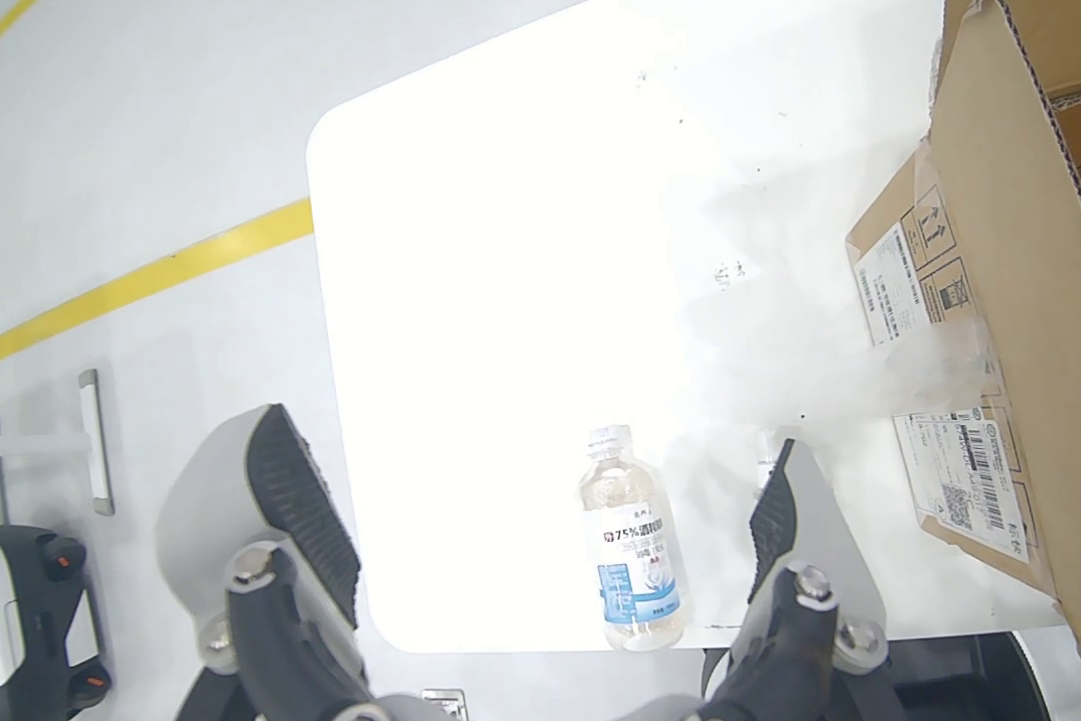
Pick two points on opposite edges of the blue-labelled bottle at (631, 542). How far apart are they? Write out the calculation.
Real size ≈ 18.0 cm
Endpoints: (604, 426), (656, 650)
Apparent size = √((656 − 604)² + (650 − 426)²) = 230 px
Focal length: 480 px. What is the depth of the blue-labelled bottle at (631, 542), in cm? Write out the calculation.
Depth = focal length × real size ÷ apparent size = 480 × 18.0 ÷ 230 = 37.6 cm
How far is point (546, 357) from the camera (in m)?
0.449
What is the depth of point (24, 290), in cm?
165.5
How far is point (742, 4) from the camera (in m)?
0.386
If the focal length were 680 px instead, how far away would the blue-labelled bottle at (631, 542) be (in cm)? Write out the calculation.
Depth = focal length × real size ÷ apparent size = 680 × 18.0 ÷ 230 = 53.2 cm
